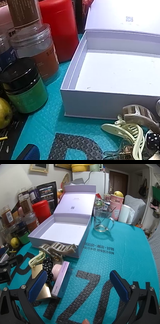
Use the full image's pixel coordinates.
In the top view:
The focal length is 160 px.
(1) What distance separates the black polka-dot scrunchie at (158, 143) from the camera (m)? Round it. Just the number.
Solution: 0.16
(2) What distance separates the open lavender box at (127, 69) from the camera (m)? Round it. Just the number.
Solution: 0.34
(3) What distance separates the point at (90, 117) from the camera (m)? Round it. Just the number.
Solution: 0.25
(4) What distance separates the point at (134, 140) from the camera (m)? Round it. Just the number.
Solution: 0.17
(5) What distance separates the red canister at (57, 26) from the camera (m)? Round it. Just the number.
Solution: 0.33
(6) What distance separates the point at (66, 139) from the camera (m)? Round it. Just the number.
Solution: 0.23
